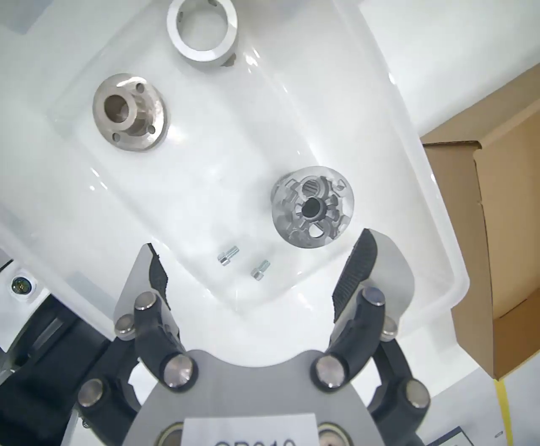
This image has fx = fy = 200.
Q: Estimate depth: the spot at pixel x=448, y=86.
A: Its depth is about 18 cm.
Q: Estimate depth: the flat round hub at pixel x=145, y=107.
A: Its depth is about 16 cm.
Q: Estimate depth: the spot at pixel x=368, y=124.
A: Its depth is about 18 cm.
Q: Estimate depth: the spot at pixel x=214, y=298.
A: Its depth is about 23 cm.
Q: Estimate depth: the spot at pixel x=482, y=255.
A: Its depth is about 16 cm.
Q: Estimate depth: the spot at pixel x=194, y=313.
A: Its depth is about 24 cm.
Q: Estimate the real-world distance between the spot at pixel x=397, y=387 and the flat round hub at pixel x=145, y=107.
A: I'd say 22 cm.
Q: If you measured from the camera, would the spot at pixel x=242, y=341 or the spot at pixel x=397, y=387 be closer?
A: The spot at pixel x=397, y=387 is closest.
